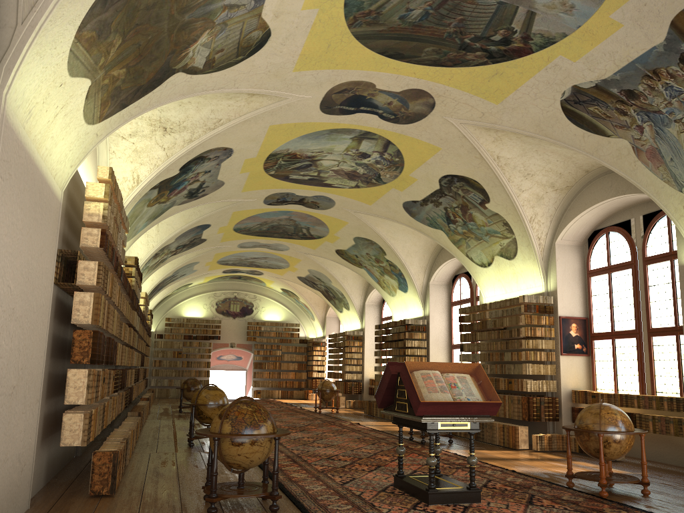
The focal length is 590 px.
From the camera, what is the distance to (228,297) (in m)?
38.4

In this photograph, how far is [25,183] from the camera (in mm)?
6269

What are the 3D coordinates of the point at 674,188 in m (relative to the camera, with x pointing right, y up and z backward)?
(6.24, 1.51, -11.10)

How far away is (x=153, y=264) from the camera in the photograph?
73.1 ft

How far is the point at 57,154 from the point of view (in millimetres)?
7409

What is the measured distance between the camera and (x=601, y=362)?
14.9 metres

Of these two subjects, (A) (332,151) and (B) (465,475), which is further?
(A) (332,151)

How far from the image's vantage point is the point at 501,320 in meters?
16.1

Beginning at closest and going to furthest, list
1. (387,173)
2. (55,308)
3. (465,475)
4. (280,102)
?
(55,308)
(465,475)
(280,102)
(387,173)

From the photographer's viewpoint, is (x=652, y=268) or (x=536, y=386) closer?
(x=652, y=268)

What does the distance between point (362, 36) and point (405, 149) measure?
5145 mm

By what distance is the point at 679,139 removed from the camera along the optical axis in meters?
10.4

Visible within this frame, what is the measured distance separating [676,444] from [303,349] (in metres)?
27.7

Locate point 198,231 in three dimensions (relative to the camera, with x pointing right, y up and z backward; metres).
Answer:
(-5.28, 1.36, -21.83)

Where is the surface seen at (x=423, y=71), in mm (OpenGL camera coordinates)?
(1553, 3760, -11331)

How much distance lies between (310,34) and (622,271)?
956 cm

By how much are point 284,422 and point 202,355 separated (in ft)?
57.5

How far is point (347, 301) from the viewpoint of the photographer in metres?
31.0

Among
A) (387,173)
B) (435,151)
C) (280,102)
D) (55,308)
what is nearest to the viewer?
(55,308)

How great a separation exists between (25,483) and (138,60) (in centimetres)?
553

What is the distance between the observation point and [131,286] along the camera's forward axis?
16.3 meters

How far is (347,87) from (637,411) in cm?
980

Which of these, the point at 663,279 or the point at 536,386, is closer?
the point at 663,279
